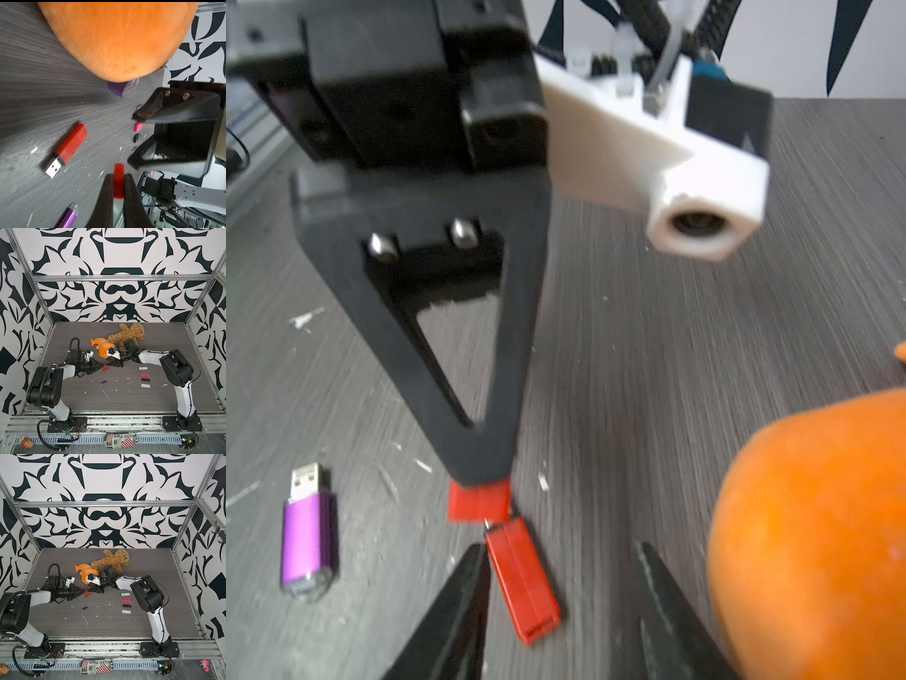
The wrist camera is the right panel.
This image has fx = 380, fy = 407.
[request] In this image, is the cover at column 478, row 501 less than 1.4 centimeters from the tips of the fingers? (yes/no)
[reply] no
